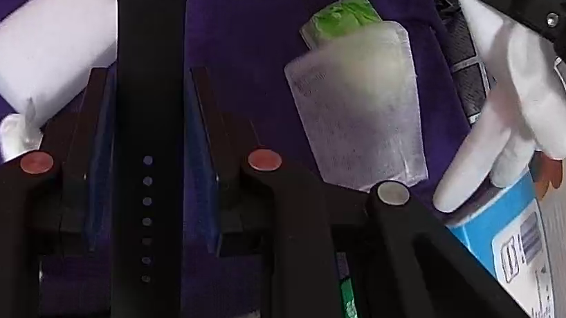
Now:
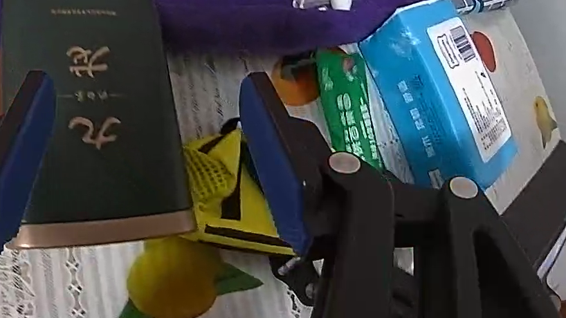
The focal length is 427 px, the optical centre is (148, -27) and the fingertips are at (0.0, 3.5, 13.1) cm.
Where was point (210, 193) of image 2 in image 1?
out of view
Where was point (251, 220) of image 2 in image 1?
out of view
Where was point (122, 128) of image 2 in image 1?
out of view
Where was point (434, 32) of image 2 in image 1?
[500, 240]
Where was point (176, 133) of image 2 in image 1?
out of view
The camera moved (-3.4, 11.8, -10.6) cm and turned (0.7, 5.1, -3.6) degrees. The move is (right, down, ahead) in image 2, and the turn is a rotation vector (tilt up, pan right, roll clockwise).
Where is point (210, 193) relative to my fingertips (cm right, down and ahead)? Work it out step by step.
Match in image 1: out of view, so can't triangulate
Depth ≈ 19.6 cm
Right of the camera ≈ 3.2 cm
Down from the camera ≈ 11.3 cm
From the fingertips = (right, down, depth) − fingertips = (3.2, 11.3, 19.6) − (0.0, 3.5, 13.1) = (3.2, 7.8, 6.5) cm
Between the fingers? no
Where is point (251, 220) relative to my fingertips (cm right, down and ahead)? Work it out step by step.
Match in image 1: out of view, so can't triangulate
Depth ≈ 19.3 cm
Right of the camera ≈ 5.5 cm
Down from the camera ≈ 13.1 cm
From the fingertips = (right, down, depth) − fingertips = (5.5, 13.1, 19.3) − (0.0, 3.5, 13.1) = (5.5, 9.6, 6.2) cm
Between the fingers? no
